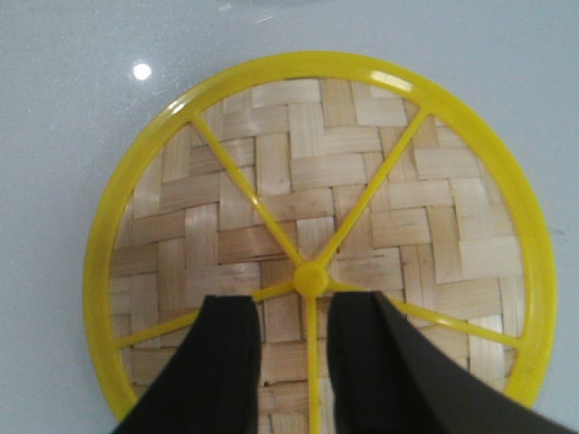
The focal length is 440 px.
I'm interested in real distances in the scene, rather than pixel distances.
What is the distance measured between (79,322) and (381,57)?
0.209 m

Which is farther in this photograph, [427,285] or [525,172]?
[525,172]

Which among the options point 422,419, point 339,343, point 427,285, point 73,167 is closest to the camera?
point 422,419

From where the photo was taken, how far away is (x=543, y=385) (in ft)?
0.703

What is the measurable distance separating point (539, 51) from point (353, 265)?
15.8 centimetres

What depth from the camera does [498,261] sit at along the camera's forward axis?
198mm

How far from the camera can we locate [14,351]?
0.228 m

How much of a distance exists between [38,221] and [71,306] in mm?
48

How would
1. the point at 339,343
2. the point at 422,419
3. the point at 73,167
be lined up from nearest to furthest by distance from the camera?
the point at 422,419 < the point at 339,343 < the point at 73,167

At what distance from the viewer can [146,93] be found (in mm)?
243

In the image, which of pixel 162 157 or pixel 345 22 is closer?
pixel 162 157

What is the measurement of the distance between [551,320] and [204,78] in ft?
0.677

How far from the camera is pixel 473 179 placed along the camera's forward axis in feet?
0.672

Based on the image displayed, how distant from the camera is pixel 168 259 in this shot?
201mm

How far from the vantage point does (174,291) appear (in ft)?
0.650

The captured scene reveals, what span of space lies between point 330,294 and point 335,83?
0.101 metres

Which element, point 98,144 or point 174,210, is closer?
point 174,210

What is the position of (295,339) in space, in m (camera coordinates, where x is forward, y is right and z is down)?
(0.185, 0.004, 0.055)

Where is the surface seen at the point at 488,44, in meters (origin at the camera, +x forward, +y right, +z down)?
(0.239, 0.107, -0.086)

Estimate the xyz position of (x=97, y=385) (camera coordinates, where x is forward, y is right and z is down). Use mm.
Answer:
(224, -94, 89)

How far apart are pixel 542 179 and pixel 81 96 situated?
246 millimetres

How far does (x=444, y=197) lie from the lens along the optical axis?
0.656 ft

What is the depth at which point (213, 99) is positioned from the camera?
0.218 metres
